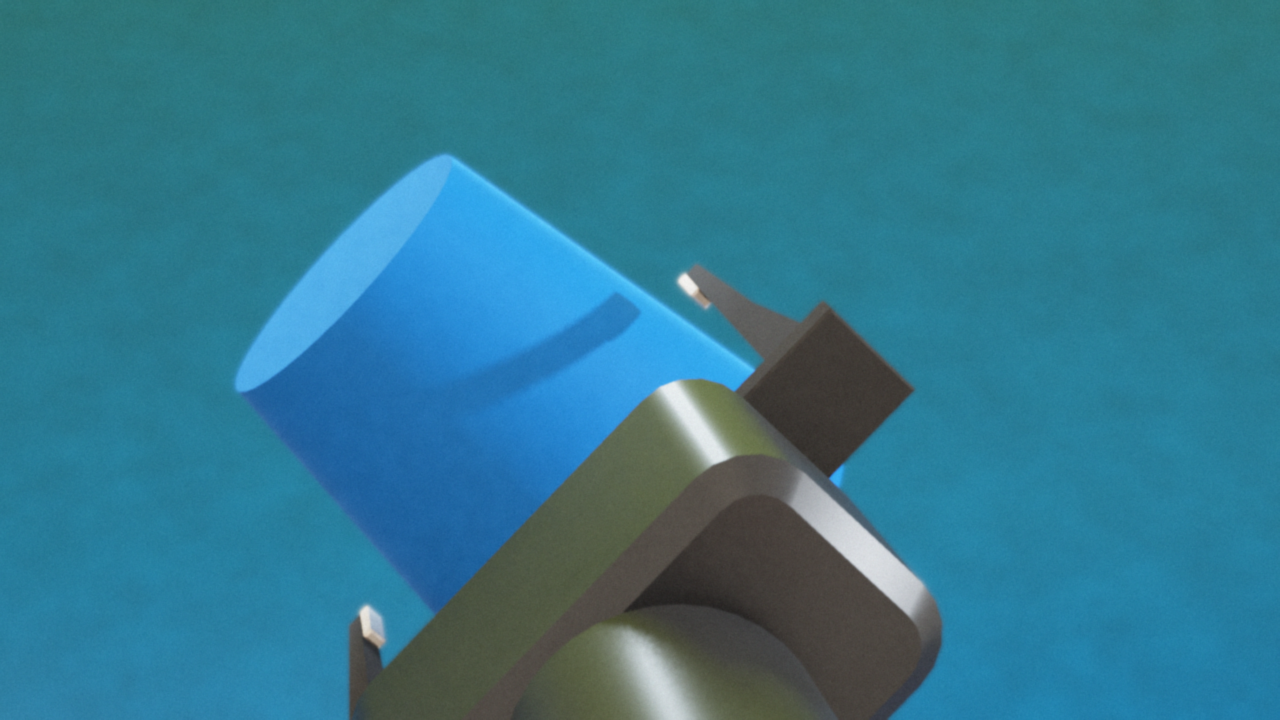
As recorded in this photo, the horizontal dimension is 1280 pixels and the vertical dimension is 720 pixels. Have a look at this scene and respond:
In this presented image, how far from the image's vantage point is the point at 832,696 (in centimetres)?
31.9

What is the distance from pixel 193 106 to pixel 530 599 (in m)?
2.450

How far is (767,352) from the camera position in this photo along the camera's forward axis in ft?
1.267

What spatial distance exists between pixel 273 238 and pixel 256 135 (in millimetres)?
201

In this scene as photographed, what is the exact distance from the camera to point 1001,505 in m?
2.196

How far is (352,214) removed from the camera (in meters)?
2.542

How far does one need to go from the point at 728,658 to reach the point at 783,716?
0.058 feet

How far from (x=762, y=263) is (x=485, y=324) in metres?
2.055

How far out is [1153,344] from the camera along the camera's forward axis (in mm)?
2382

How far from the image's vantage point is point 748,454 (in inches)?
12.34

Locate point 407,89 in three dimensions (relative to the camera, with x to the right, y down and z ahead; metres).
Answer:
(-0.275, -0.320, 2.734)

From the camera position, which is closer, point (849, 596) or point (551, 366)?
point (849, 596)

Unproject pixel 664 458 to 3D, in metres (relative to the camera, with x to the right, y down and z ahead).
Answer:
(0.003, 0.014, 0.327)

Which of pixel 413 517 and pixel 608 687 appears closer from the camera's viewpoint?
pixel 608 687

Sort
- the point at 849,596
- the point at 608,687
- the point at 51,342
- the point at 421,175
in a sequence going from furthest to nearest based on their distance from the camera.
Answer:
1. the point at 51,342
2. the point at 421,175
3. the point at 849,596
4. the point at 608,687

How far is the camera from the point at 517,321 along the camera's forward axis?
43.8cm

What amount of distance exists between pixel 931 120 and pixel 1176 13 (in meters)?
0.407

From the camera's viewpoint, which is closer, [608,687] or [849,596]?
[608,687]

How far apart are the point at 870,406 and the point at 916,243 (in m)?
2.168

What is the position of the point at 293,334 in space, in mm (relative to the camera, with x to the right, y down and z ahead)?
(-68, -5, 452)

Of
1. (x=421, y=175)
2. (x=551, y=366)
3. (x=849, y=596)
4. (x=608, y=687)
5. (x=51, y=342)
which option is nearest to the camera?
(x=608, y=687)

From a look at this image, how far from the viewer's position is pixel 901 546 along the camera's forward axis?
7.060 ft

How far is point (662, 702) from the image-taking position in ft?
0.913
